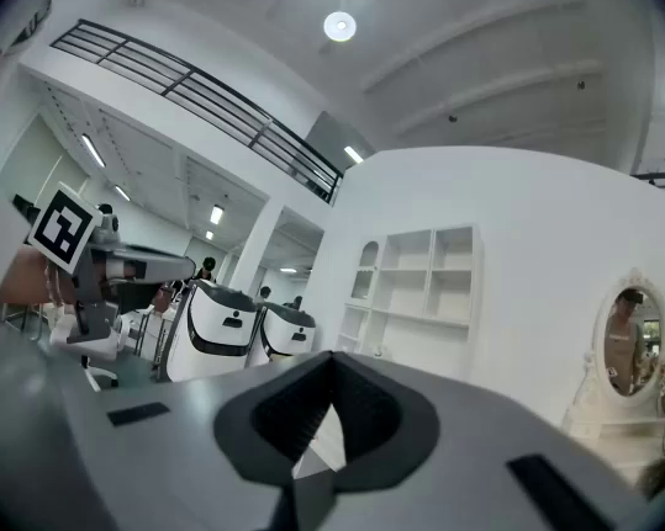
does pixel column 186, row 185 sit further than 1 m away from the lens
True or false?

True.

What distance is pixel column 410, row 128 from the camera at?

Roughly 3.87 m.

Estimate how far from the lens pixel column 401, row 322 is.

Roughly 1.40 m.

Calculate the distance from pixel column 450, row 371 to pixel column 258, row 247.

Roughly 2.30 m.

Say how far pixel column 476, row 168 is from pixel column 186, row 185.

Roughly 4.44 m.

